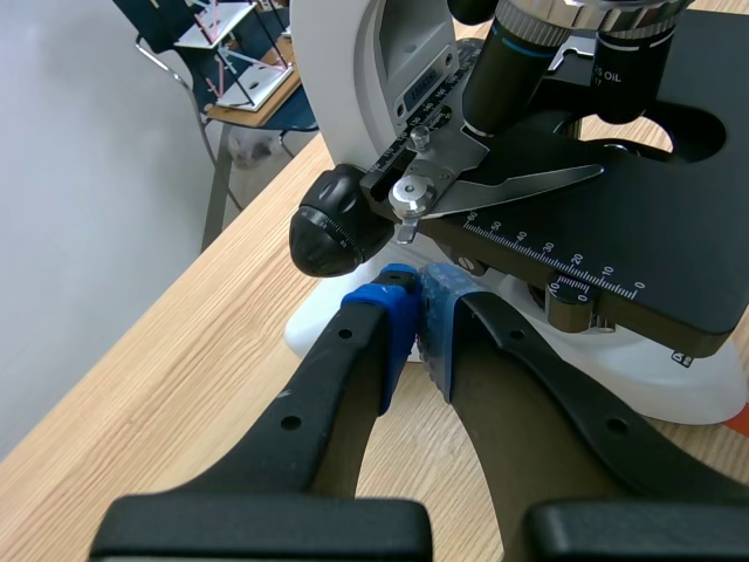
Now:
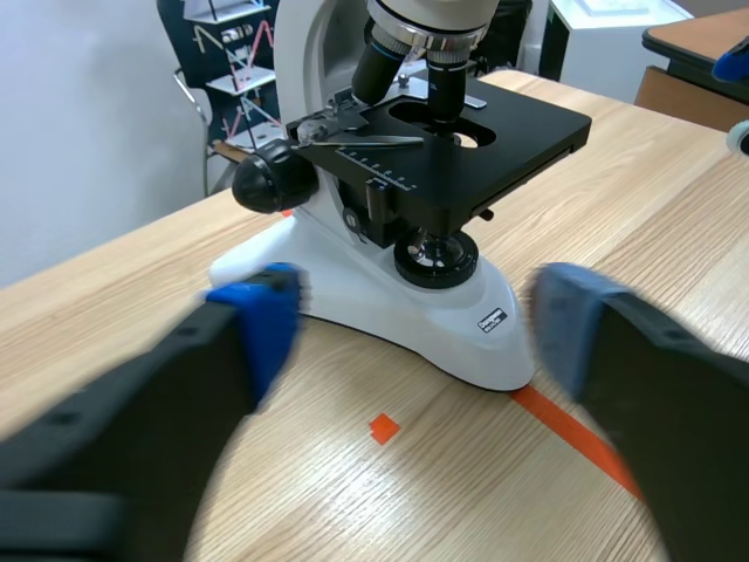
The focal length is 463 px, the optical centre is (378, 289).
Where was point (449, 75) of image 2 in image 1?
[646, 54]
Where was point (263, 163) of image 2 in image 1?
[323, 217]
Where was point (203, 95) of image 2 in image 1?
[174, 57]
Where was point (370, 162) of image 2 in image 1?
[534, 241]
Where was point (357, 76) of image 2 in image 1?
[471, 93]
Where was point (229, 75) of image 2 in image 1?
[196, 25]
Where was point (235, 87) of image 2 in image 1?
[208, 39]
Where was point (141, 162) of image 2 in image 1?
[138, 153]
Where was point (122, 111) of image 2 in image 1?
[98, 105]
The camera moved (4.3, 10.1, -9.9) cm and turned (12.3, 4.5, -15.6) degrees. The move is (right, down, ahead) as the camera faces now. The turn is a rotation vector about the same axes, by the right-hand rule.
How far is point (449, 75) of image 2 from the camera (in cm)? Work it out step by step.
In image 1: (646, 54)
Lens distortion: small
Without the rotation = (646, 54) rotated by (-12.3, -4.5, 15.6) degrees = (620, 240)
Parallax in x = 620 − 449 = 171 px
Pixels from centre = 620 − 378 = 242 px
Depth = (focal length × move right − pixels from centre × move ahead) ÷ parallax = (463 × 4.3 − 242 × (-9.9)) ÷ 171 = (1990.9 − (-2395.8)) ÷ 171 = 4386.7 ÷ 171 = 25.7 cm
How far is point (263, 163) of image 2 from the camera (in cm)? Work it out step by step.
In image 1: (323, 217)
Lens distortion: small
Without the rotation = (323, 217) rotated by (-12.3, -4.5, 15.6) degrees = (295, 299)
Parallax in y = 299 − 163 = 136 px
Pixels from centre = 299 − 289 = 10 px
Depth = (focal length × move down − pixels from centre × move ahead) ÷ parallax = (463 × 10.1 − 10 × (-9.9)) ÷ 136 = (4676.3 − (-99)) ÷ 136 = 4775.3 ÷ 136 = 35.1 cm
